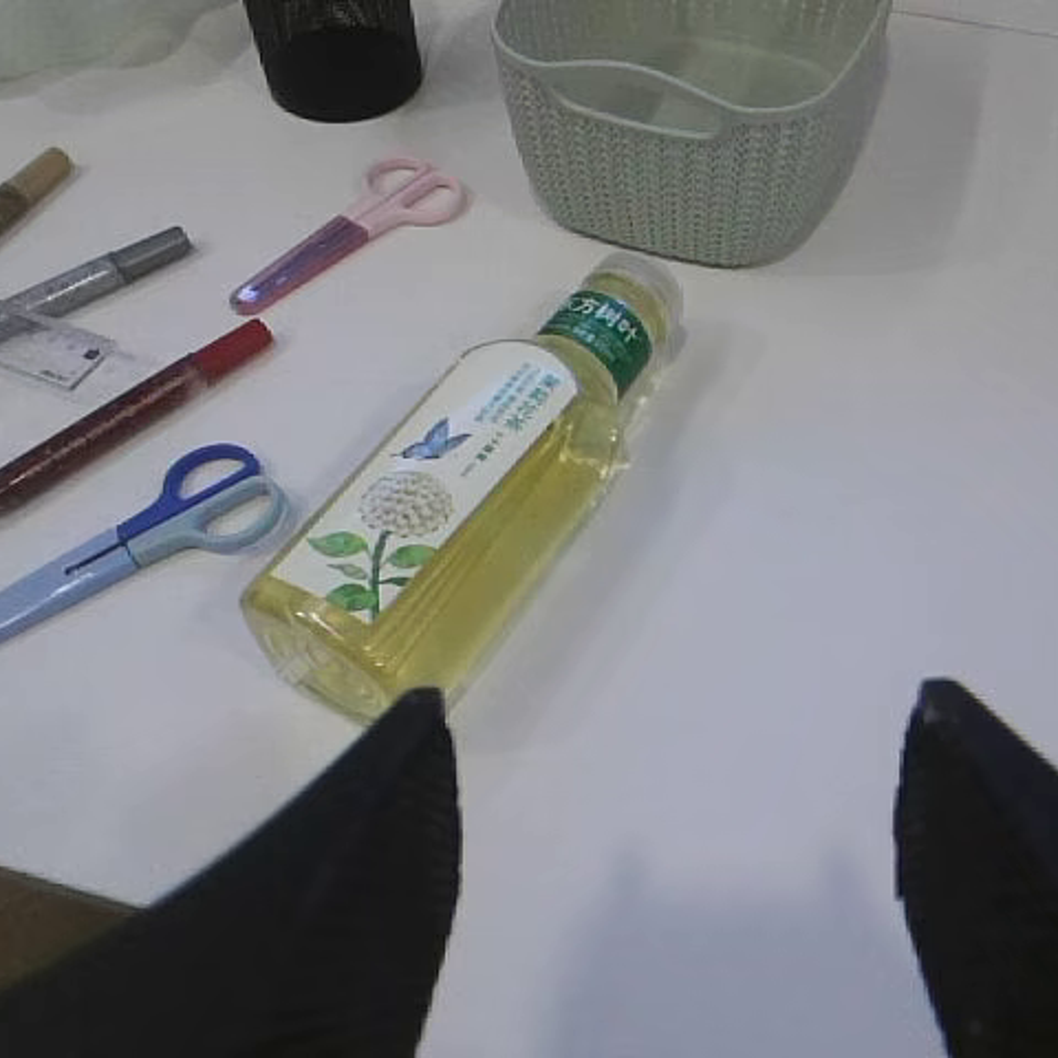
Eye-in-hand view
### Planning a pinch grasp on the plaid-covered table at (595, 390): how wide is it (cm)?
Not visible.

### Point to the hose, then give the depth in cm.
No hose in this image.

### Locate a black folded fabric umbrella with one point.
No black folded fabric umbrella in view.

